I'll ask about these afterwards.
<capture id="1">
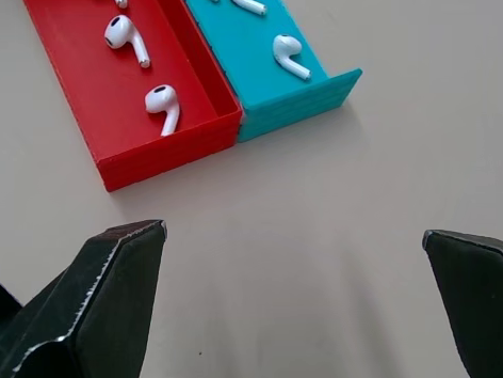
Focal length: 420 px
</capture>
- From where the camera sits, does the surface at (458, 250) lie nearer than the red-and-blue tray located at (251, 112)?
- Yep
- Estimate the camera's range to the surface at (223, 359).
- Approximately 19.2 centimeters
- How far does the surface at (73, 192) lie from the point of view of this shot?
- Approximately 21.2 centimeters
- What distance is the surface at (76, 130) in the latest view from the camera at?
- Approximately 22.4 centimeters
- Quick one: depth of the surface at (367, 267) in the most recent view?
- Approximately 22.1 centimeters
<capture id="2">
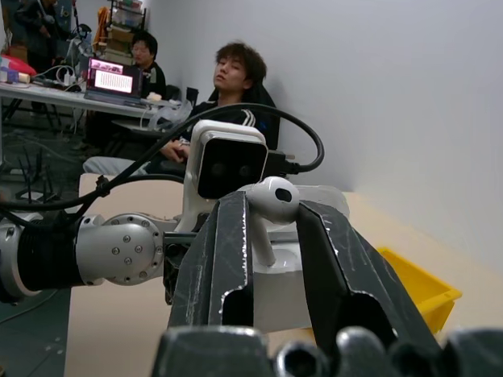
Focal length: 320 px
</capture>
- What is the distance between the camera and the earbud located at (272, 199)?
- Approximately 9.5 centimeters
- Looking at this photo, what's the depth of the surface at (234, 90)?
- Approximately 134.7 centimeters
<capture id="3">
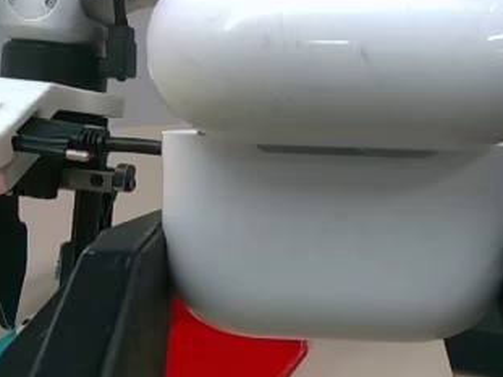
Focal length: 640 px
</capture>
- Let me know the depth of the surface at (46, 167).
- Approximately 26.6 centimeters
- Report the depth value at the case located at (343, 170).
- Approximately 8.4 centimeters
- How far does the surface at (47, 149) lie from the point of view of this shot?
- Approximately 23.2 centimeters
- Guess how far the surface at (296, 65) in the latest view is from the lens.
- Approximately 7.3 centimeters
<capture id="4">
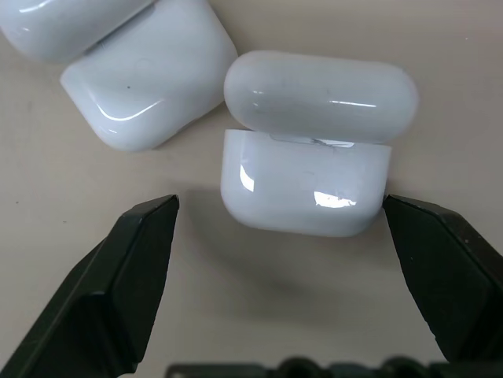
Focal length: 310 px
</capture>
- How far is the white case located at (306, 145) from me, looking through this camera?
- Approximately 8.4 centimeters
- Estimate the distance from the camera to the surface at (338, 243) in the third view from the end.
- Approximately 7.0 centimeters
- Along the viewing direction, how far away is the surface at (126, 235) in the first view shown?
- Approximately 7.9 centimeters
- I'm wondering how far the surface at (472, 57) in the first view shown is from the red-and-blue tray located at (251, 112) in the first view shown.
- Approximately 18.7 centimeters
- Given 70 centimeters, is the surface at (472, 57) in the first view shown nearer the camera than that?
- Yep
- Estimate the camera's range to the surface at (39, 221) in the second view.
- Approximately 24.7 centimeters
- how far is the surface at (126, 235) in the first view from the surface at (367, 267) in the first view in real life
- Approximately 16.9 centimeters
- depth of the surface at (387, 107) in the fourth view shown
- Approximately 7.2 centimeters
